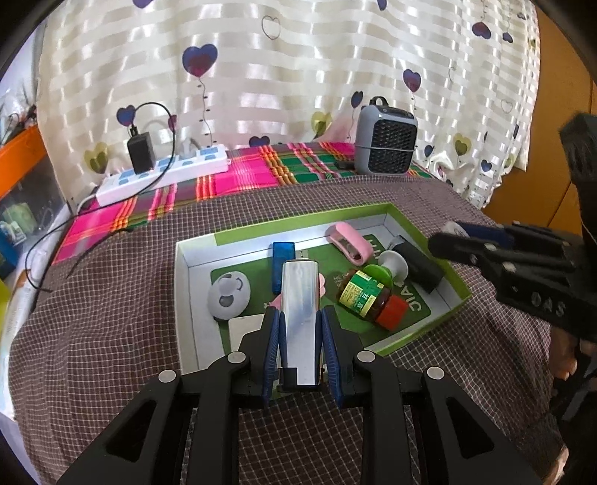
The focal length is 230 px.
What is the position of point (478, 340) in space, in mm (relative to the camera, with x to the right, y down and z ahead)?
(184, 88, 167)

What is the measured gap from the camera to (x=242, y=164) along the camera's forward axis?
0.384 m

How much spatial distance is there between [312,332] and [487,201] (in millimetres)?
1013

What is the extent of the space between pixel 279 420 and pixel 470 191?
97.6cm

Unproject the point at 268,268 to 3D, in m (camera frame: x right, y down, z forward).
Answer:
(-0.028, 0.014, 0.217)

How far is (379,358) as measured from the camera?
0.075 metres

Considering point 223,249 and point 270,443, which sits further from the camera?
point 223,249

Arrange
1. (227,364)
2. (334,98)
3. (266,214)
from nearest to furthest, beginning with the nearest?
1. (227,364)
2. (266,214)
3. (334,98)

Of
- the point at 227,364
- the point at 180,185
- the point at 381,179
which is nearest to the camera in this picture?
the point at 227,364

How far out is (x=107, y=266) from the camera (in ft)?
0.612

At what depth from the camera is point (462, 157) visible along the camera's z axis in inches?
21.94

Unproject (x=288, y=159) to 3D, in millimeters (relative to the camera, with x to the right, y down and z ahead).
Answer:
(-17, -177, 408)

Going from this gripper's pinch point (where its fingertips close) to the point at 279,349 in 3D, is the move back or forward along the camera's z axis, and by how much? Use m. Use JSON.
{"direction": "back", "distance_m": 0.021}

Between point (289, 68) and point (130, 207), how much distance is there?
38.0 cm

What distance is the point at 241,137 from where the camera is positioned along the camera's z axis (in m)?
0.423

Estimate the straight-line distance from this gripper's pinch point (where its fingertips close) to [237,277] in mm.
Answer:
72

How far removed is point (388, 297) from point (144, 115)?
496mm

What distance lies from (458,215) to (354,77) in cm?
34.3

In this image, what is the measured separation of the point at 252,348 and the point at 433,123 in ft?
2.268

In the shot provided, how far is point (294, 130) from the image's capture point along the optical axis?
1.480 feet

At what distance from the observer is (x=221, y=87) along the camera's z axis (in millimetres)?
321

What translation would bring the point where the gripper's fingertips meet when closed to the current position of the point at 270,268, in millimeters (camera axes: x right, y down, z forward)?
(-26, -20, 87)

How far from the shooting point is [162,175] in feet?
1.039

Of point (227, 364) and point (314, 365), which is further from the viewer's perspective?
point (314, 365)

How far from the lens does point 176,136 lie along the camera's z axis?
36.6cm

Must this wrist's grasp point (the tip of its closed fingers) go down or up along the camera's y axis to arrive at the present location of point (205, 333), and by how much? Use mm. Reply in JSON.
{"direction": "down", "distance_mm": 29}
